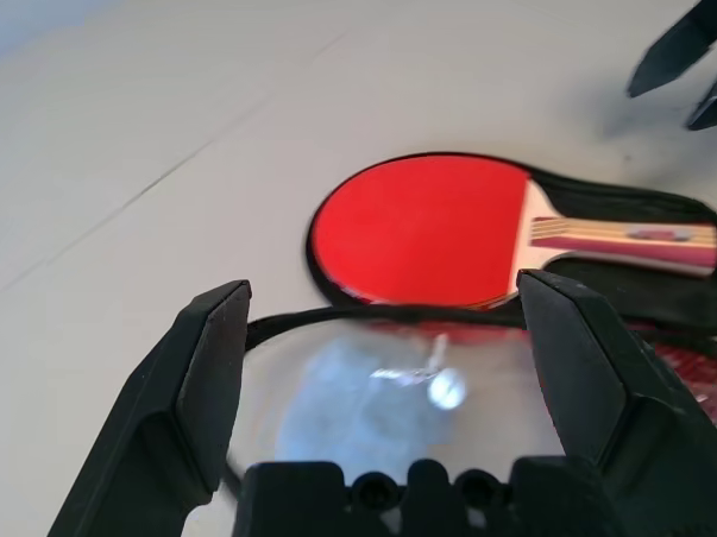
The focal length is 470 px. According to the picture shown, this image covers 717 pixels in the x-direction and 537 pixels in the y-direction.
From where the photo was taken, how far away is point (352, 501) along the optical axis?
6.3 cm

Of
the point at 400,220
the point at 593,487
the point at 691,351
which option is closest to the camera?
the point at 593,487

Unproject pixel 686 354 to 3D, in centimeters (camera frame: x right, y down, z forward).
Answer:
(16.0, 4.2, 22.9)

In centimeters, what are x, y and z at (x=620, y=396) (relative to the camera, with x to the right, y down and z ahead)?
(4.3, 2.1, 7.6)

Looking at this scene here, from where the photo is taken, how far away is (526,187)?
1.068 feet

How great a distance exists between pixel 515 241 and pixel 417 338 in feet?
0.29

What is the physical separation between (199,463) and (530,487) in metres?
0.06

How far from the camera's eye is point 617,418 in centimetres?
7.7

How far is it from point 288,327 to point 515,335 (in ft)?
0.44

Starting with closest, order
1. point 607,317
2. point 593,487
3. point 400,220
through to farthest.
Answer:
point 593,487
point 607,317
point 400,220

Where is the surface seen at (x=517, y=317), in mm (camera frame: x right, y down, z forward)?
(88, 27, 261)

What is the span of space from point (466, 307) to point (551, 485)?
0.697ft

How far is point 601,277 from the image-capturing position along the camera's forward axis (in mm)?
273

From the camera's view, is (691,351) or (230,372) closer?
(230,372)

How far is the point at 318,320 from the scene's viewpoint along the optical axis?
28.8cm

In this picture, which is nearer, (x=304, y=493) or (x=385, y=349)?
(x=304, y=493)

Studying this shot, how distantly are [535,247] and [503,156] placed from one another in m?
0.11

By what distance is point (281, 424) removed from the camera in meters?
0.25

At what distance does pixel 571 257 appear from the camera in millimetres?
284

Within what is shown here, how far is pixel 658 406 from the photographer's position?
0.07m

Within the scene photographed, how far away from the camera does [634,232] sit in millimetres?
278

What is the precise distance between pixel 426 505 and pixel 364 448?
180mm

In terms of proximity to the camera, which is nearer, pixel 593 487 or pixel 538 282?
pixel 593 487
